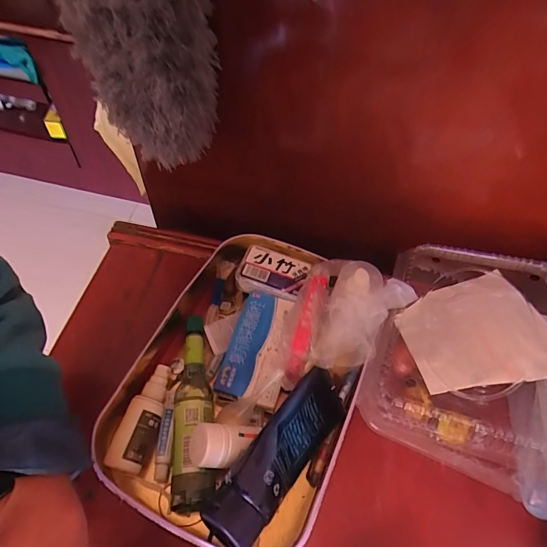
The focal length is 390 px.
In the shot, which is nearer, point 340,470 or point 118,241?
point 340,470

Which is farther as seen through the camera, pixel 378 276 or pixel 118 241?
pixel 118 241

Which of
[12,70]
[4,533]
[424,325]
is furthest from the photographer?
[12,70]

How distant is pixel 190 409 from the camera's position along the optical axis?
1.228 ft

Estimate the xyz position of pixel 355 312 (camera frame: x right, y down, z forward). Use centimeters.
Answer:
(7.5, 3.5, 36.1)

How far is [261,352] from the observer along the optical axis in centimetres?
41.4

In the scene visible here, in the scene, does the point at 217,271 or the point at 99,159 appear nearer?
the point at 217,271

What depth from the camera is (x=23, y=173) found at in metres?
1.36

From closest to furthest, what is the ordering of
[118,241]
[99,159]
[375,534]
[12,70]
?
[375,534] < [118,241] < [12,70] < [99,159]

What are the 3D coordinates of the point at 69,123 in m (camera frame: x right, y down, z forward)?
(-0.710, -0.521, 1.369)

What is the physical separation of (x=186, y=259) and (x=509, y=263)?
0.39 metres

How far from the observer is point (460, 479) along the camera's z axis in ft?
1.34

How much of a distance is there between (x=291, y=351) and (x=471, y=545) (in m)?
0.27

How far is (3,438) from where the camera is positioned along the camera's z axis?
24.6 centimetres

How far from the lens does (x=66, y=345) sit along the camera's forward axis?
17.52 inches

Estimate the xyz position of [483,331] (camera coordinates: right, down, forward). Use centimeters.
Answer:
(22.2, 6.2, 41.5)

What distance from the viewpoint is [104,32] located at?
0.981ft

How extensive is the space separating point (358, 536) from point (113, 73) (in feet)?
1.55

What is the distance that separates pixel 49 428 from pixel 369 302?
0.27 meters

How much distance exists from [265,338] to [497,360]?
23.7 centimetres

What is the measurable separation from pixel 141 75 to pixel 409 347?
369mm

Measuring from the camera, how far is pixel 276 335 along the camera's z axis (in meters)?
0.43

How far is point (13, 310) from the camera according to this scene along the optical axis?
0.989ft
